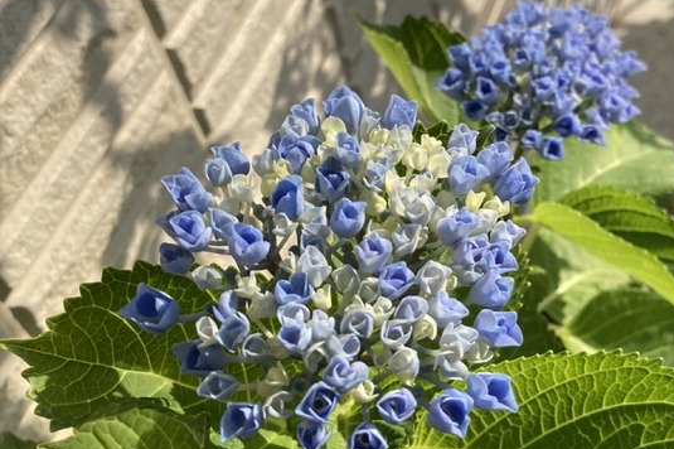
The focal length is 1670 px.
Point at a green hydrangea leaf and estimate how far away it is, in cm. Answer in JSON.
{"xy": [601, 442], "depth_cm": 60.2}
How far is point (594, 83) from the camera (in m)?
0.714
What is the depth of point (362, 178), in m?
0.586
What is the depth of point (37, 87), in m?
0.663
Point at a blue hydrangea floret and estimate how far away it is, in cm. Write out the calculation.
Pixel: (344, 274)
Edge pixels: (136, 324), (523, 231)
Span in pixels = sqrt((523 - 136)^2 + (324 - 231)^2) = 398 px
Actual span: about 13.6 cm
Distance = focal length * actual span / span in pixels = 1670 * 13.6 / 398 = 57.1 cm
